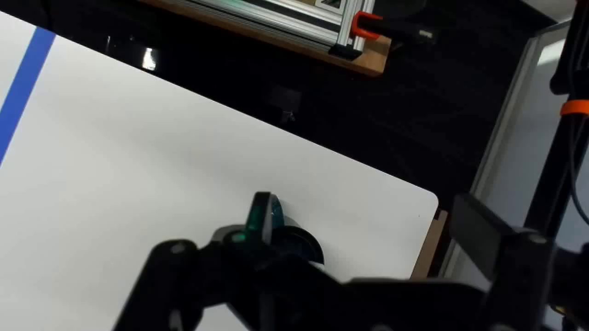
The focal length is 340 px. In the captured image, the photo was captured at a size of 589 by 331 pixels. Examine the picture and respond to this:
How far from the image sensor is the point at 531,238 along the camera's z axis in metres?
0.114

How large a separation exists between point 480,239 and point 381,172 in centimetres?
40.0

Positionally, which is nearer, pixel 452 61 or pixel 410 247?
pixel 410 247

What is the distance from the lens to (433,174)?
54.41 inches

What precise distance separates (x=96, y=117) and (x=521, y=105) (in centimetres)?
151.8

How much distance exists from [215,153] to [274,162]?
0.282ft

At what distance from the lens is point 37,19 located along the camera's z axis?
1090mm

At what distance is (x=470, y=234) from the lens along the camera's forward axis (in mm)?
142

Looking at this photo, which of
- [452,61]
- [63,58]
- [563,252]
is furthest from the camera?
[452,61]

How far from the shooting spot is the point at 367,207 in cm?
53.0

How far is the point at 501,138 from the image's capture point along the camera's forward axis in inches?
54.78

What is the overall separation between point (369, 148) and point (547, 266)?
125.3 cm

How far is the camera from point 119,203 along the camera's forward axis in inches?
18.20

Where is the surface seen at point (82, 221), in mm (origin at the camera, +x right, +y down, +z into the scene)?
(-288, 74, 455)

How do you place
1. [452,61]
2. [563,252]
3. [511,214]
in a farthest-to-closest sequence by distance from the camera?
1. [452,61]
2. [511,214]
3. [563,252]

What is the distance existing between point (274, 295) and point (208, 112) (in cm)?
41.8

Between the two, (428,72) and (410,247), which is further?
(428,72)

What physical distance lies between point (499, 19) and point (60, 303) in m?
1.693

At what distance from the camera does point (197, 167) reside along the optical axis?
1.569 feet

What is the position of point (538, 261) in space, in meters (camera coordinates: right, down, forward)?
(0.069, 0.027, 0.096)

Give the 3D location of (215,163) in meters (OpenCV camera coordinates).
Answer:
(-0.116, -0.005, 0.482)

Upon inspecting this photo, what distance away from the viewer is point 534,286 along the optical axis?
8.5 cm

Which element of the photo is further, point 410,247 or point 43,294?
point 410,247
